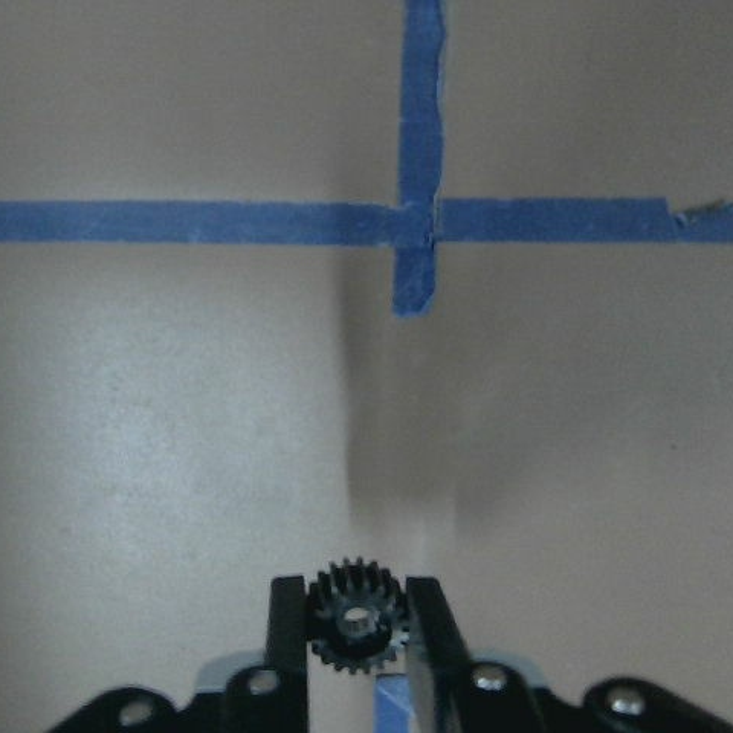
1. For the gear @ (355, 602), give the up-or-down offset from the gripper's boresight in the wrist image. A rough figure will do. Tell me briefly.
Should be 8 mm up.
